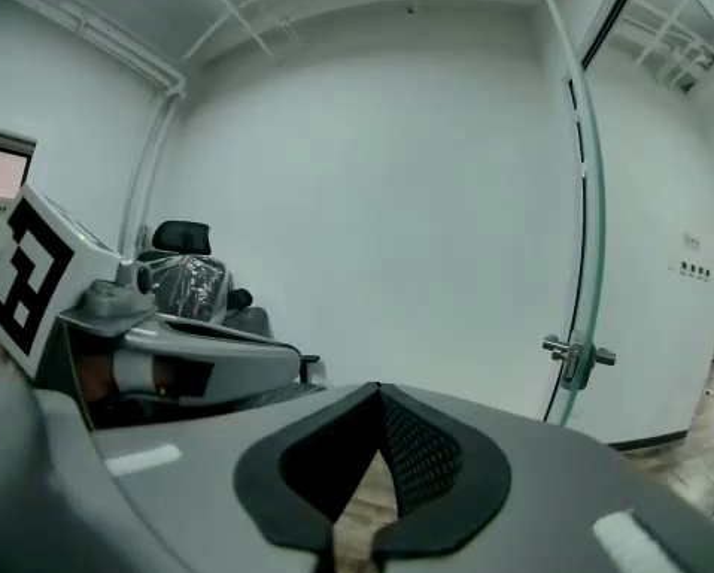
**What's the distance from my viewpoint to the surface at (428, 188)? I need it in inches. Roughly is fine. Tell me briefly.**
Somewhere near 42 inches.

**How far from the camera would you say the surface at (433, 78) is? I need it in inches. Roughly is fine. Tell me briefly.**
The depth is 41 inches.

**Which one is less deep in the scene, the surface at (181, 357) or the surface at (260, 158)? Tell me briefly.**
The surface at (181, 357) is in front.

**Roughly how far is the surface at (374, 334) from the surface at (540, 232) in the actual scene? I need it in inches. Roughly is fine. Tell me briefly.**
They're about 40 inches apart.

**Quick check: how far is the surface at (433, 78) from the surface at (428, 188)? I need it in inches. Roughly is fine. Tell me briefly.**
Roughly 31 inches in a straight line.

